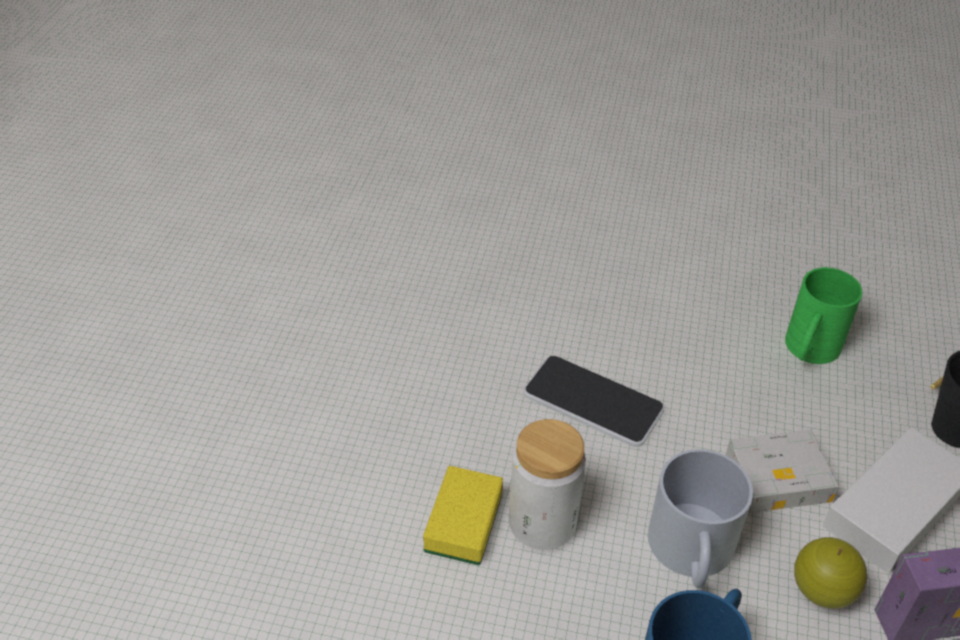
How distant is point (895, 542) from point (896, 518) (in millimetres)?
30

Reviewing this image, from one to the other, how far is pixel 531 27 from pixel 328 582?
42.92 inches

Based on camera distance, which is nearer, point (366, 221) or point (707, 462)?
point (707, 462)

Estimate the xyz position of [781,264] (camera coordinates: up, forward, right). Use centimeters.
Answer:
(7.2, 142.6, 39.1)

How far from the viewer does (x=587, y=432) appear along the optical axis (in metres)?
1.22

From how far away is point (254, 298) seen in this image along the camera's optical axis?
1359 millimetres

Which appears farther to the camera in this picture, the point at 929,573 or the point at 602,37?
the point at 602,37

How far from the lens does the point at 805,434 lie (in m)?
1.19

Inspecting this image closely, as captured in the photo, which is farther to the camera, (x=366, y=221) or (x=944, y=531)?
(x=366, y=221)

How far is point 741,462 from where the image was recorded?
115.7 cm

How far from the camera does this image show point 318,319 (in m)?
1.33

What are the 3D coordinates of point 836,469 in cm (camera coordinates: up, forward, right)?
(-16.2, 119.0, 38.6)

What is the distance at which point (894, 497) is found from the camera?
112.1 centimetres

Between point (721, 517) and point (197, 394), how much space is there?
592 mm

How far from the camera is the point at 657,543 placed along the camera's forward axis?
1092mm

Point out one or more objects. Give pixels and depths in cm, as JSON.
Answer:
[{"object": "sponge", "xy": [463, 515], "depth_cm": 109.9}, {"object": "mug", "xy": [698, 617], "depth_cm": 100.0}]

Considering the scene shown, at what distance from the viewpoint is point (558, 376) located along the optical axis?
4.155ft

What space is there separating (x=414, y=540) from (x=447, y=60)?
0.91m
